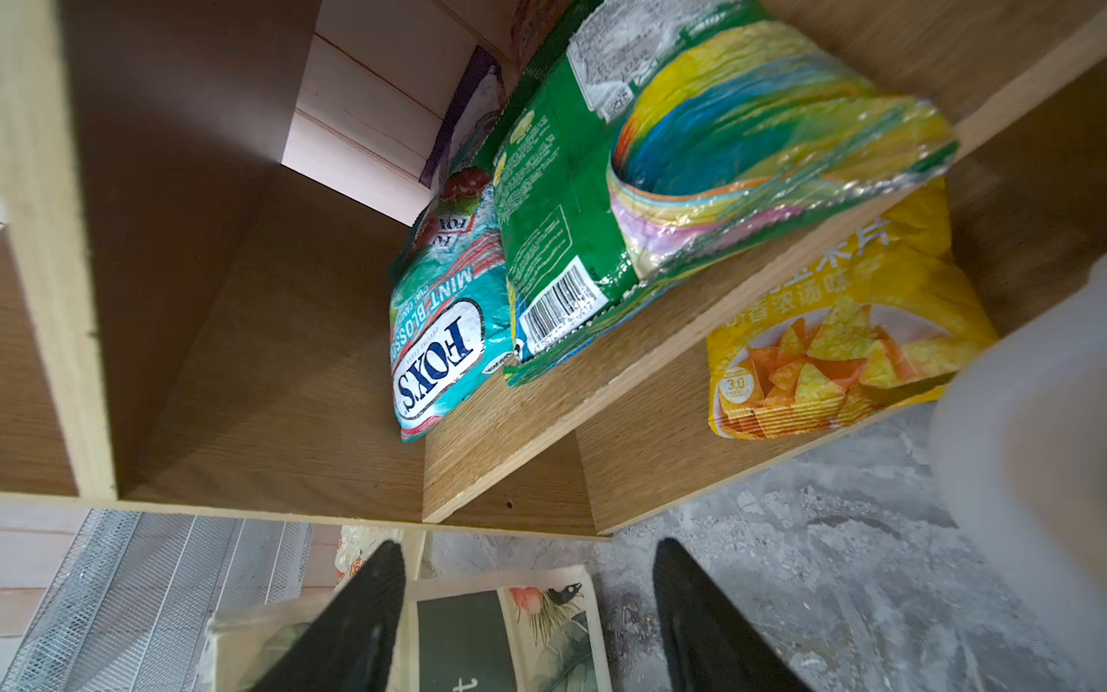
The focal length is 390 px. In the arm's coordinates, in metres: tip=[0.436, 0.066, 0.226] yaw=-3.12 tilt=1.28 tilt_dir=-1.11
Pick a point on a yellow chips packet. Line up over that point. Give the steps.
Yellow chips packet: pixel (859, 337)
Spot straight below the gripper: (859, 582)
Gap right in the image: about 0.055 m
Gap up in the image: about 0.093 m
Image right, in the arm's axes = (cos(yaw), sin(yaw)) = (cos(-3.12), sin(-3.12)) = (-1.000, -0.022)
Image up, in the arm's axes = (-sin(yaw), cos(yaw)) = (0.022, -1.000)
Move = gap right * image right + gap up * image up = 0.055 * (-1.000, -0.022) + 0.093 * (0.022, -1.000) = (-0.053, -0.094) m
Goal = tip + move = (0.436, 0.066) + (-0.053, -0.094) = (0.383, -0.028) m
Distance to move = sqrt((-0.053)^2 + (-0.094)^2) = 0.108 m
Lined up before the move (within 0.02 m)? 0.108 >= 0.02, so no
